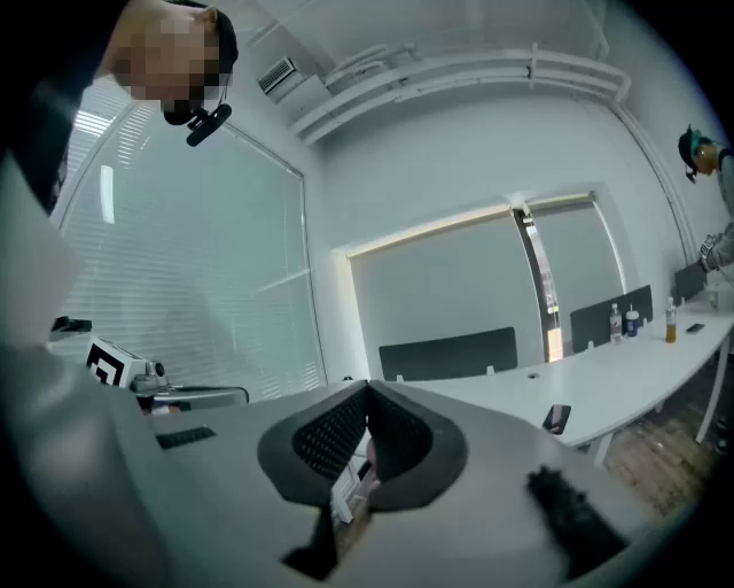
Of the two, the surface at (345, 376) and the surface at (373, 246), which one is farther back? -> surface at (373, 246)
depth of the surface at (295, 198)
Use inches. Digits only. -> 44.0
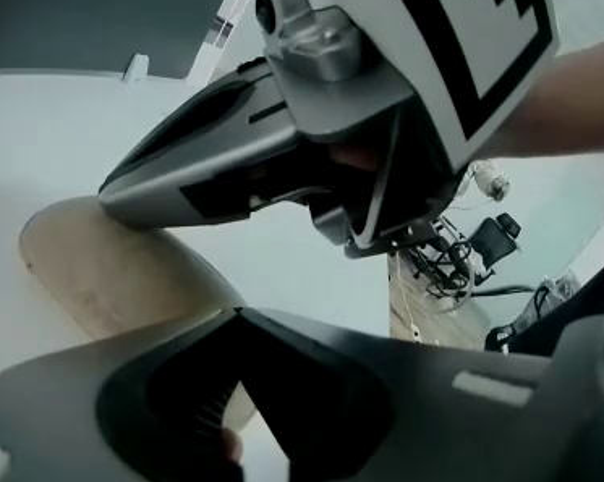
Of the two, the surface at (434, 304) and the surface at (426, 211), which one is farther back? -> surface at (434, 304)
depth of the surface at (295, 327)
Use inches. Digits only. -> 2.9
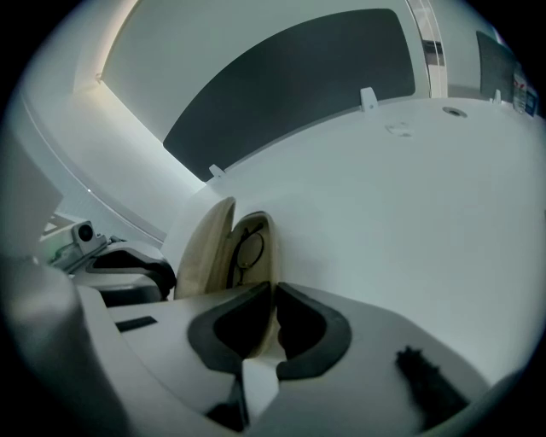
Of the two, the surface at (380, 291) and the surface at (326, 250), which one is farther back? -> surface at (326, 250)
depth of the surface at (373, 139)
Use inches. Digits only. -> 7.1
